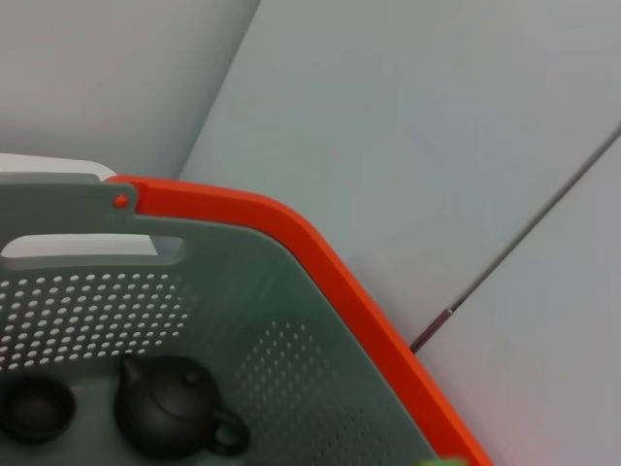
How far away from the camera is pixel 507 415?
41.3 cm

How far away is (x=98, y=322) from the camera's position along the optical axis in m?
0.401

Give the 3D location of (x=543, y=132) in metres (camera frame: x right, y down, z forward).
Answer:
(0.154, -0.071, 0.401)

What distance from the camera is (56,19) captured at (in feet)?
1.830

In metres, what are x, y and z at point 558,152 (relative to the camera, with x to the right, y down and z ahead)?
(0.160, -0.056, 0.393)

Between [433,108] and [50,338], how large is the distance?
1.065 feet

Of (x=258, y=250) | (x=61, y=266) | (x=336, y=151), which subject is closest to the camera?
(x=61, y=266)

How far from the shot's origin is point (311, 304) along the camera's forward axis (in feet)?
1.332

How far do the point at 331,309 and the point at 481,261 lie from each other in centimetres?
12.2

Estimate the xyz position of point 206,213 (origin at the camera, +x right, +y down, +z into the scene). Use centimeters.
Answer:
(-7.1, -1.5, 37.9)

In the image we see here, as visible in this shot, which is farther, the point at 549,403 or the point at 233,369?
the point at 233,369

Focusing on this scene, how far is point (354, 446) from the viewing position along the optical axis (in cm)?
38.6

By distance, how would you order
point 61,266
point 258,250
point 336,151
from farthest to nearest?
point 336,151 > point 258,250 > point 61,266

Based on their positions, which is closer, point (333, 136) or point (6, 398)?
point (6, 398)

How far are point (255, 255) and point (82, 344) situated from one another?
0.133 m

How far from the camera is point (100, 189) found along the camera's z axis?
1.062 ft

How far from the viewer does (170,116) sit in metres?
0.699

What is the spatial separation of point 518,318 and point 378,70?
0.240 metres

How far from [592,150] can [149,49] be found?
0.453 metres

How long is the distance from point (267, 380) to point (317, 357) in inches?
2.25

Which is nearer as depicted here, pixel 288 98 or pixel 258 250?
pixel 258 250

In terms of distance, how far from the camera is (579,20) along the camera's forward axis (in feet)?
1.261

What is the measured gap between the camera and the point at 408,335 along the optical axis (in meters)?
0.479
